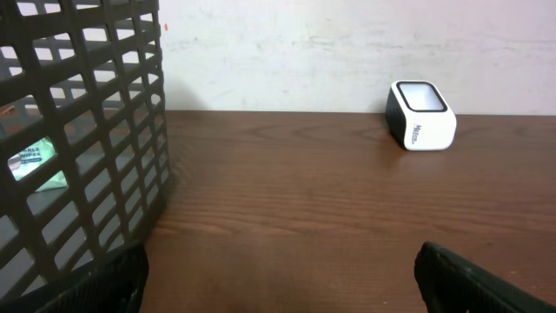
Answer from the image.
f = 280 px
If I stand where the camera is, which way do I move my hand to go from the white barcode scanner to the teal packet located at (x=39, y=152), left or right?
Answer:
left
Where, right or left, would the white barcode scanner be in a top-bottom flipped copy of the picture?
Answer:
right
Hooking the teal packet located at (x=39, y=152) and towing it rightward across the picture would take it which way, toward the centre or away from the centre?
Answer:
toward the centre
